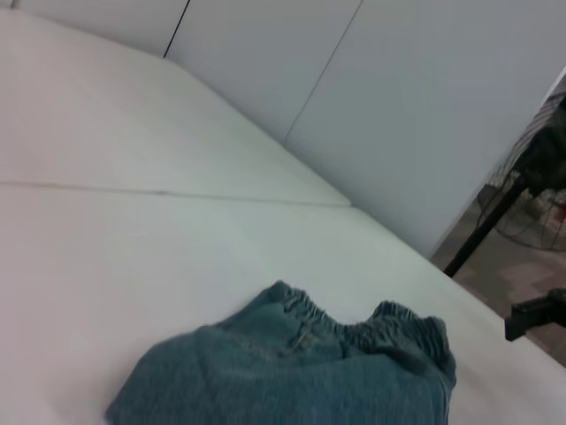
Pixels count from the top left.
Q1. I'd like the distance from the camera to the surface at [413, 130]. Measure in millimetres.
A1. About 962mm from the camera.

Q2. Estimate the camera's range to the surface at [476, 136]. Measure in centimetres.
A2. Looks like 90.3cm.

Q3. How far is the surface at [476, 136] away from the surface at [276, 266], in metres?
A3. Looks like 0.503m.

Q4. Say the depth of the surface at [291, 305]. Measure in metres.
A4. The surface at [291, 305] sits about 0.469m away.

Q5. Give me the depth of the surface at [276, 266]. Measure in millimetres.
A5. Somewhere near 575mm.

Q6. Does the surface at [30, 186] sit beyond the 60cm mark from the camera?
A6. No.

